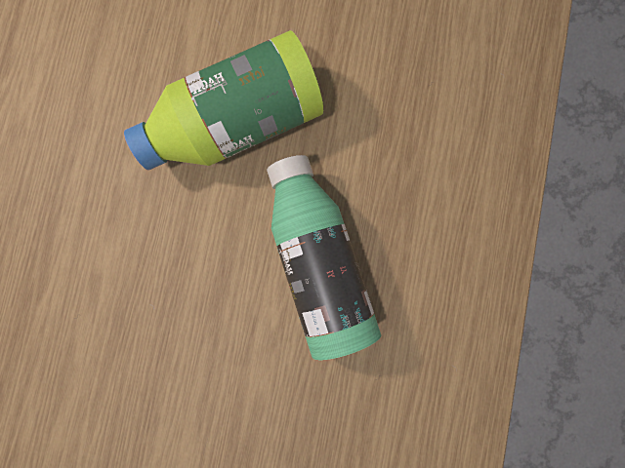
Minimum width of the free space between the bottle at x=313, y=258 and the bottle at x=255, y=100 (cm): 2 centimetres
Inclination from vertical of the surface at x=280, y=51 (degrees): 76°
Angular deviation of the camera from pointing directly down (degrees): 5°
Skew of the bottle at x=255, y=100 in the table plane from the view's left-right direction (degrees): 25°
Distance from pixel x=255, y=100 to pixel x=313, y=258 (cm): 11 centimetres
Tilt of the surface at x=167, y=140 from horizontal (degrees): 45°
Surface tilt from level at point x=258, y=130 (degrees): 69°
